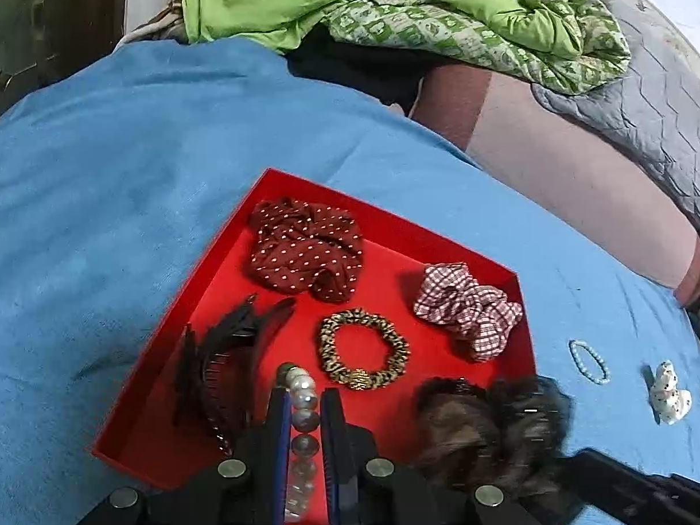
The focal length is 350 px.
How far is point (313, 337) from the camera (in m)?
0.219
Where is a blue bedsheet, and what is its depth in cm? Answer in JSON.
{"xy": [80, 223], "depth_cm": 22.9}
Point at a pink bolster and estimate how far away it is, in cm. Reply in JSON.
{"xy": [567, 177], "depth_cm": 46.5}
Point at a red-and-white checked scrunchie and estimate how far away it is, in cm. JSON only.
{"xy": [467, 306], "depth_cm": 23.0}
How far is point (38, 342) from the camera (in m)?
0.169
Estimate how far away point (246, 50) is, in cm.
45.3
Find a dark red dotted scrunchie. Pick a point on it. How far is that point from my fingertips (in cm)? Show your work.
Where the fingertips would meet: at (305, 400), depth ≈ 13.1 cm
Dark red dotted scrunchie: at (303, 257), depth ≈ 21.9 cm
Ahead = object depth - fingertip depth = 21.9 - 13.1 = 8.8 cm
Right of the fingertips ≈ -0.1 cm
Down from the fingertips ≈ -6.6 cm
Straight-line distance = sqrt(ahead^2 + right^2 + down^2) = sqrt(8.8^2 + (-0.1)^2 + (-6.6)^2) = 11.0 cm
